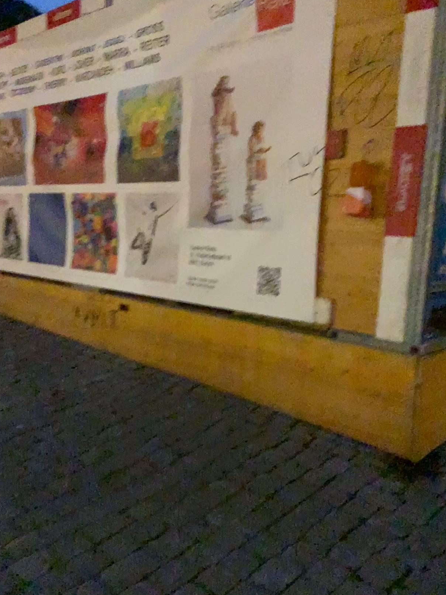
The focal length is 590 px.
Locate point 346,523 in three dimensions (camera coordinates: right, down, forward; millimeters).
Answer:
(473, 867, 2256)

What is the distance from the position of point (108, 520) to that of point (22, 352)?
2444 mm

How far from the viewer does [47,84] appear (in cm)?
486

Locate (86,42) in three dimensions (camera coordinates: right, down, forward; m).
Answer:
(-1.03, -1.92, 4.42)

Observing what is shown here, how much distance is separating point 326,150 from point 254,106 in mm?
561

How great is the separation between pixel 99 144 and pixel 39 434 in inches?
91.2

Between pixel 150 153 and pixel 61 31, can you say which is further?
pixel 61 31

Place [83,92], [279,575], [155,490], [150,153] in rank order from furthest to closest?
1. [83,92]
2. [150,153]
3. [155,490]
4. [279,575]

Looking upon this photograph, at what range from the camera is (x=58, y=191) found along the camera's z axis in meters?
4.82

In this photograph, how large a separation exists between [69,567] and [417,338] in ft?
5.77

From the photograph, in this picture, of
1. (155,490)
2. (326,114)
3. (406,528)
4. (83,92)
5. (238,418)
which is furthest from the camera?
(83,92)

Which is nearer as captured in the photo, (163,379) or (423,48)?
(423,48)

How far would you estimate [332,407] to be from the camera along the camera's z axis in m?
3.04

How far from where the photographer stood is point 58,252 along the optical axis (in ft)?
16.1

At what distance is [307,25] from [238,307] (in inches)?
62.4

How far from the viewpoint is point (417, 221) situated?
2.69m

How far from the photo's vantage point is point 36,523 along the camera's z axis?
2.19 metres

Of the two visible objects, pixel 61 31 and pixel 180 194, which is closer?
pixel 180 194

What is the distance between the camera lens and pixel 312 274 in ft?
10.3

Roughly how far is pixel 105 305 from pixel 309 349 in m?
1.86

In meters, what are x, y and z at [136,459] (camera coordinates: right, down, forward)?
(-0.40, 0.75, 2.71)

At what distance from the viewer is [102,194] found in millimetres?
4372

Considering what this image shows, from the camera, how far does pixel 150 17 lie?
3887 millimetres
